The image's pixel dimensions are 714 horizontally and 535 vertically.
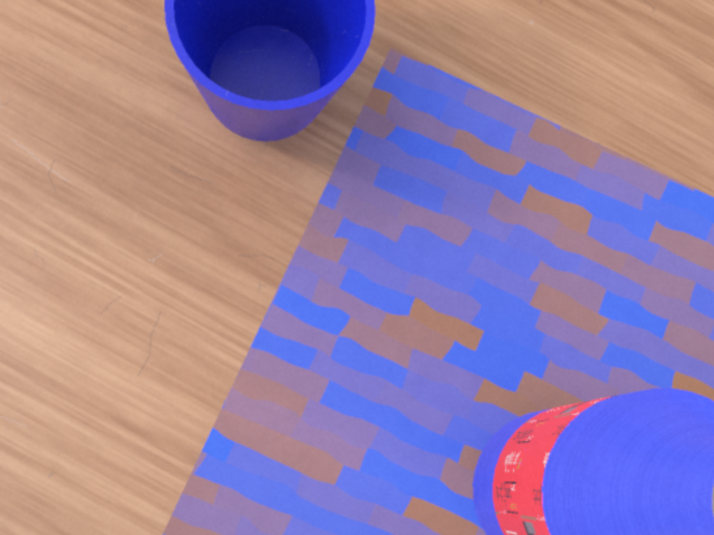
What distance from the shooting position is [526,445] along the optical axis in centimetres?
42.7

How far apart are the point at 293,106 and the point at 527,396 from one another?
0.500 feet

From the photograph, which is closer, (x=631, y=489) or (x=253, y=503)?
(x=631, y=489)

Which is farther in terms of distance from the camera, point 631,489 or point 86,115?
point 86,115

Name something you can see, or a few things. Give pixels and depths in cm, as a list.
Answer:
- cup (269,41): 51.6 cm

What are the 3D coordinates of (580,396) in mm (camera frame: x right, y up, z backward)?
(85, -49, -510)

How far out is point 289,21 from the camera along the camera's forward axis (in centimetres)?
51.1

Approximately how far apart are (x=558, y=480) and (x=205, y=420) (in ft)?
0.555

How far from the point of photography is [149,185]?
0.508 m

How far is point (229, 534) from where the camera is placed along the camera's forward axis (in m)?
0.490

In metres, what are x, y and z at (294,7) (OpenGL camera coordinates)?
(-0.023, 0.097, -0.498)

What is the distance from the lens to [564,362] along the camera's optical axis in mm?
511

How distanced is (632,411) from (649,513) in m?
0.037

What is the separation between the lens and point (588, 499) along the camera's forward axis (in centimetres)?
35.3

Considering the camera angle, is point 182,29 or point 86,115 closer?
point 182,29

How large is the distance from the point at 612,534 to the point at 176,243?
22.3cm

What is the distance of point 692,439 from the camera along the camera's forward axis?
13.02 inches

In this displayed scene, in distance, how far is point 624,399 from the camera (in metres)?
0.368
